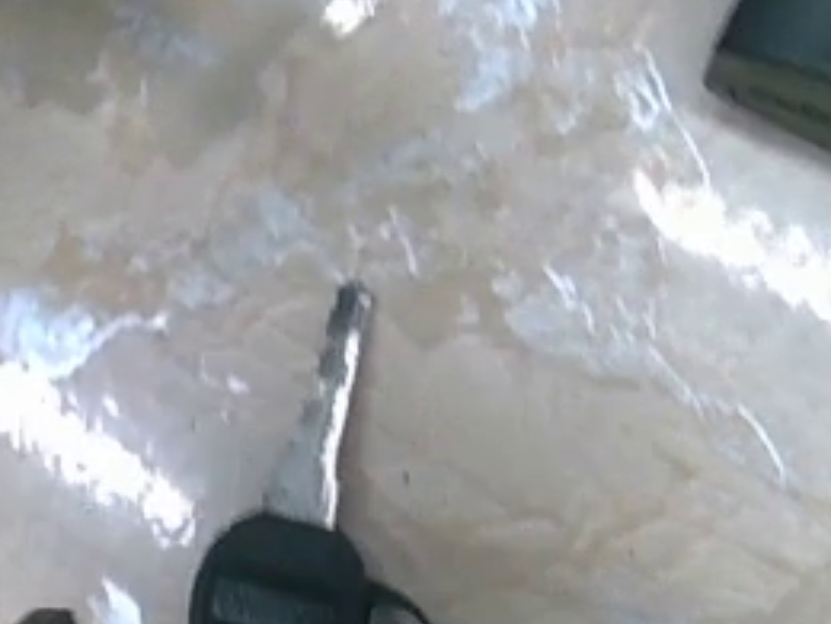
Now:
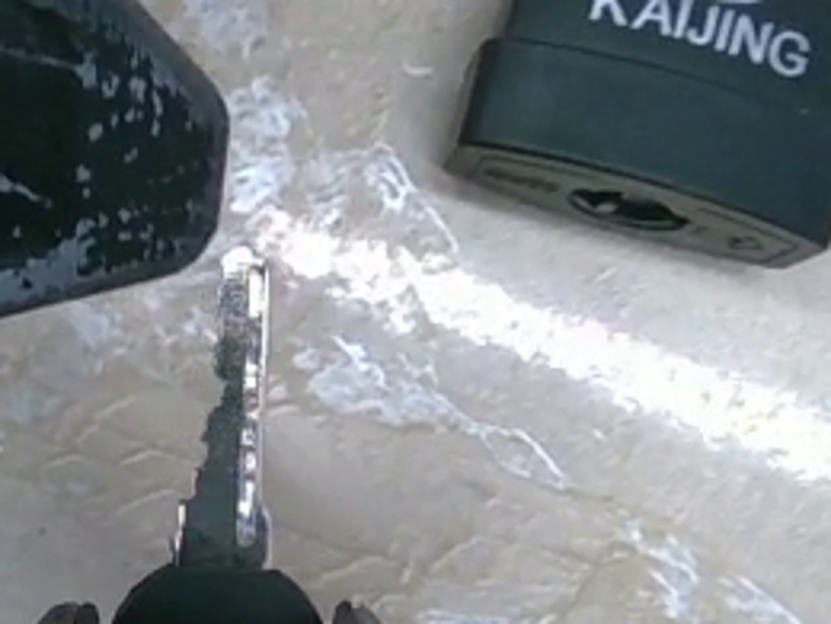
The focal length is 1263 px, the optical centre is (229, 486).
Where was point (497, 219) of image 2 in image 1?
[764, 152]
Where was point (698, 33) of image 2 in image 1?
out of view
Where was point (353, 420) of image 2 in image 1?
[548, 364]
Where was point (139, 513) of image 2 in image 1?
[295, 424]
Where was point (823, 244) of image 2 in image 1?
out of view
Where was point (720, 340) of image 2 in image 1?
out of view
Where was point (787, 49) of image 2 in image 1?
out of view
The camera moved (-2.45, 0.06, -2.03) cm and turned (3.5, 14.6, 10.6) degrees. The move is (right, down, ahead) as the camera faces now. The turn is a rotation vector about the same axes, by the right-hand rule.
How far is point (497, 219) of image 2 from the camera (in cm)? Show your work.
Same point in image 1: (764, 152)
Lens distortion: small
Without the rotation = (764, 152) rotated by (-3.5, -14.6, -10.6) degrees = (355, 195)
Parallax in x = 355 - 497 = -142 px
Pixels from centre = 355 - 229 = 126 px
Depth = (focal length × move right - pixels from centre × move ahead) / parallax = (1263 × (-2.45) - 126 × (-2.03)) / (-142) = (-3094.35 - (-255.78)) / (-142) = -2838.57 / (-142) = 20.0 cm
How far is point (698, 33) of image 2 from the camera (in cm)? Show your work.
Same point in image 1: out of view, so can't triangulate
Depth ≈ 17.7 cm
